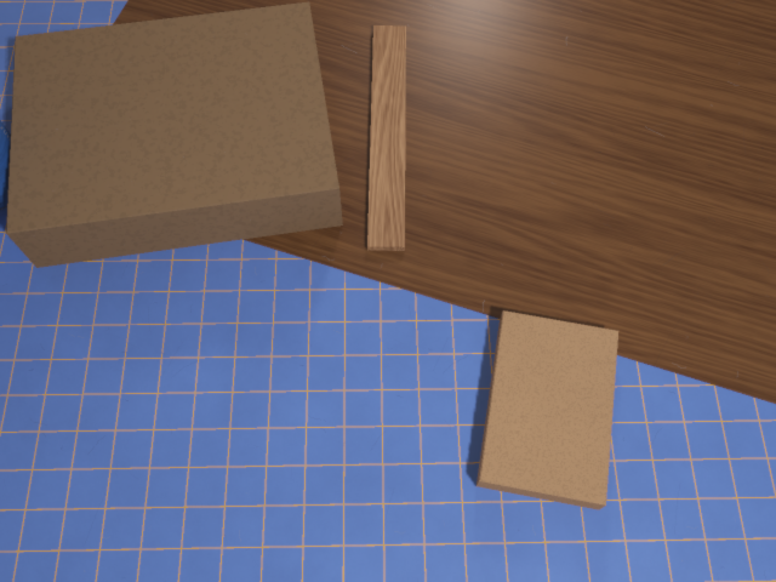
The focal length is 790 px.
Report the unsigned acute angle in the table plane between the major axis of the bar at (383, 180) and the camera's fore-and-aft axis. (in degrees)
0
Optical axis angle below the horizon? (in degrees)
65
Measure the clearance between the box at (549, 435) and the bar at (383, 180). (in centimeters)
9
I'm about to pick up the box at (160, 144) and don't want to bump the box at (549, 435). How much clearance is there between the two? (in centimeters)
14
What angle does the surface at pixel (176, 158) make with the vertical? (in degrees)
90
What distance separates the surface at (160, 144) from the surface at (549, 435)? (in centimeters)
34
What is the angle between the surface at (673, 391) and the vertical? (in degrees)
90
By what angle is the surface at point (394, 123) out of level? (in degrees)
0
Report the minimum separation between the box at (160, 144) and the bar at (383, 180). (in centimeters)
2
